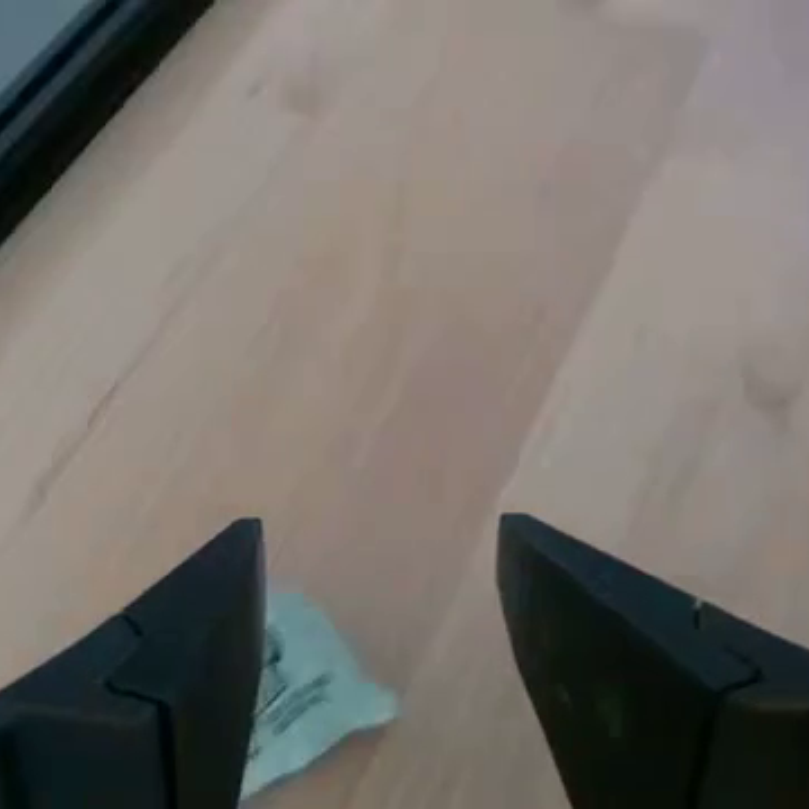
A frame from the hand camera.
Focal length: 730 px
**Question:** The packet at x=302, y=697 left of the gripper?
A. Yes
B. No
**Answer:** A. Yes

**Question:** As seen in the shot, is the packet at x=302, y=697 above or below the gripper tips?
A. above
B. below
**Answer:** B. below

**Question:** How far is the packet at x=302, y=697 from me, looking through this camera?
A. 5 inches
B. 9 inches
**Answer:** A. 5 inches

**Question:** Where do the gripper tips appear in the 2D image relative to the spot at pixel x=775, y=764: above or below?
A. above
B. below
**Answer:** A. above

